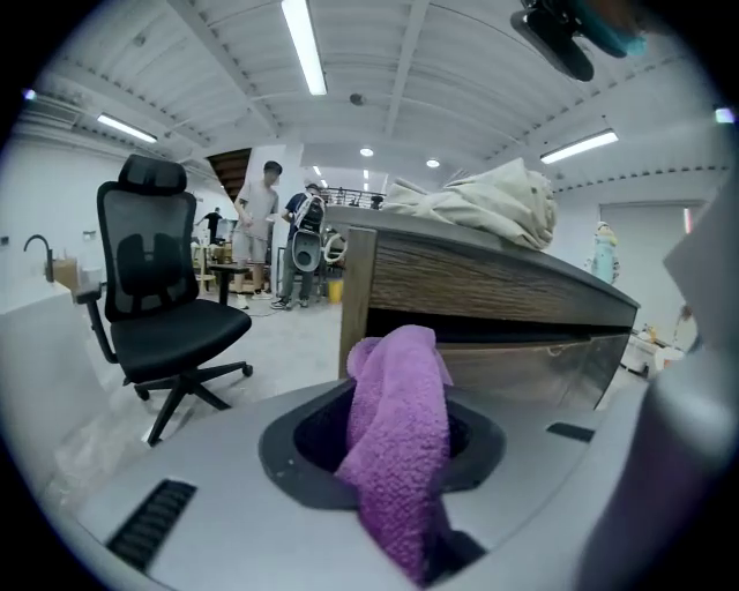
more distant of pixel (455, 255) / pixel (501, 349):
pixel (501, 349)
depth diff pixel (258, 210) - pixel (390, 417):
1.754 m
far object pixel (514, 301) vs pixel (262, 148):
pixel (262, 148)
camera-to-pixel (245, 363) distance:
0.844 m
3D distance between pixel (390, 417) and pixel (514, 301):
0.144 m
